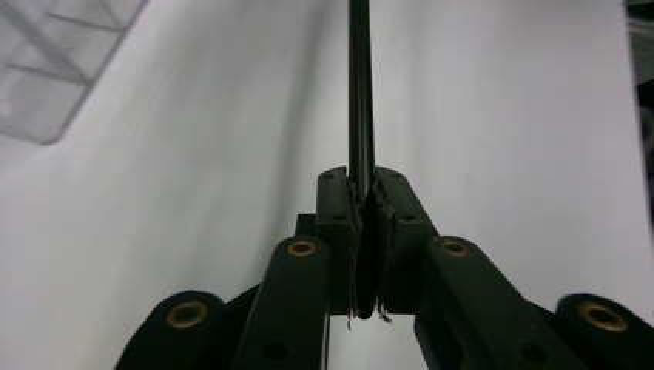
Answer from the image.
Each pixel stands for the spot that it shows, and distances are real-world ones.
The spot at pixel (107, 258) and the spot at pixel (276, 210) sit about nine centimetres from each other.
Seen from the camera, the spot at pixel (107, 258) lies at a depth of sixteen centimetres.
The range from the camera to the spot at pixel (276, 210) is seventeen centimetres.
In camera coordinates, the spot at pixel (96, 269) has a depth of sixteen centimetres.
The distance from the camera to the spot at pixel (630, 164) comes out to eighteen centimetres.
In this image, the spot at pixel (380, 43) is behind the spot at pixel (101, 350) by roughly six centimetres.
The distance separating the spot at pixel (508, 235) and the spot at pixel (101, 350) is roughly twenty centimetres.
